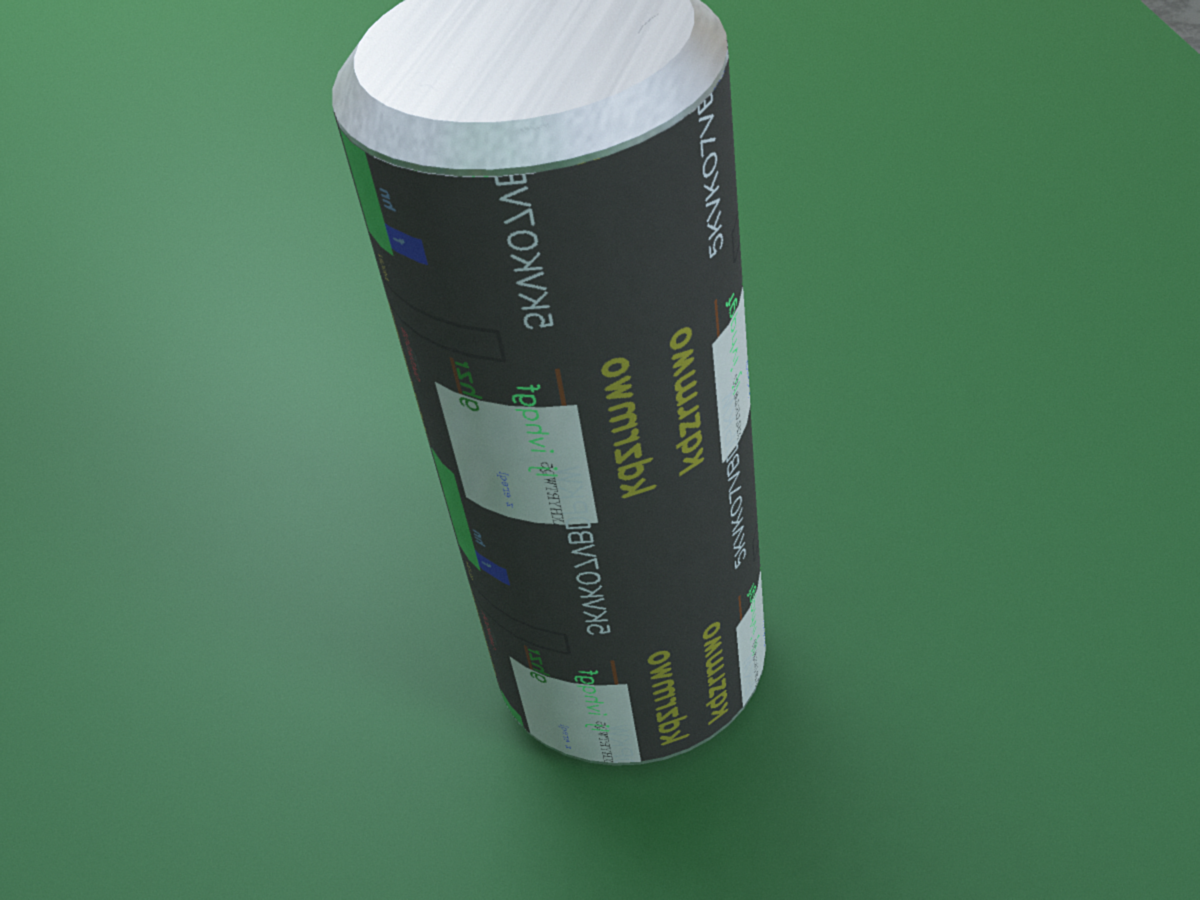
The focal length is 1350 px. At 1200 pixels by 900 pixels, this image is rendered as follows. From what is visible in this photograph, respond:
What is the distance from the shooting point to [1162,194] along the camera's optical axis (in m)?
0.359

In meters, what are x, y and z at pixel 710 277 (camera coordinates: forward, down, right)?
(0.184, -0.024, 0.015)

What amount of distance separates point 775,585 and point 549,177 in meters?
0.138

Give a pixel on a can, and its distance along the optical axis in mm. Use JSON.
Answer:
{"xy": [575, 347], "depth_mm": 179}

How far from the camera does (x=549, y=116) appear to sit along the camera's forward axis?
160mm

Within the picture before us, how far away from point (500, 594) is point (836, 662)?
0.076 meters

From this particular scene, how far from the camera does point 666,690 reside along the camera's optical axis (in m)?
0.232

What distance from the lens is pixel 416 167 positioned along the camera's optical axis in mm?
164

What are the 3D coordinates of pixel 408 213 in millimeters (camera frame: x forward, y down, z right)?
(170, -30, -24)

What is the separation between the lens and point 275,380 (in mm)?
348

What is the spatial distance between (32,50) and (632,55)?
16.71 inches

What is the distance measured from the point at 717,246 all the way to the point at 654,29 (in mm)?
30

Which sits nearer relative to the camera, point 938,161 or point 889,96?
point 938,161

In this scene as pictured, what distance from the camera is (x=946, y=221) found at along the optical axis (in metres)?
0.362

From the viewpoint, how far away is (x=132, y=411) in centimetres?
34.6

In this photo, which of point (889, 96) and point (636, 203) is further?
point (889, 96)

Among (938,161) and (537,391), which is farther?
(938,161)

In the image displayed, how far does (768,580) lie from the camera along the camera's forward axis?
0.279 meters
